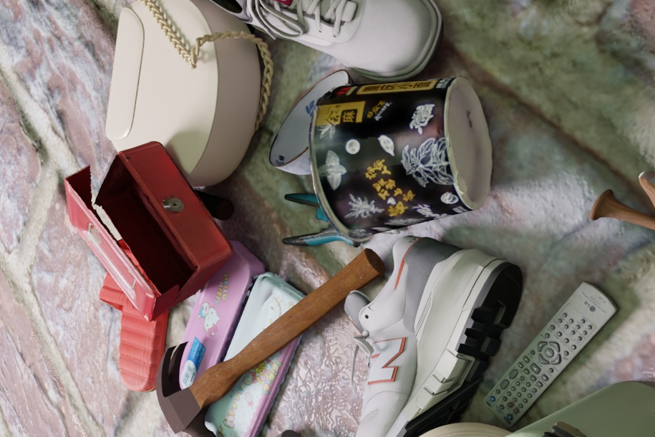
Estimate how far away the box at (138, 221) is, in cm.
70.9
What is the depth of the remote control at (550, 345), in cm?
51.3
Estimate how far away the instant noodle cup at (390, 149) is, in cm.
53.7
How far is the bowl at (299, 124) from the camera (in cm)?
62.9
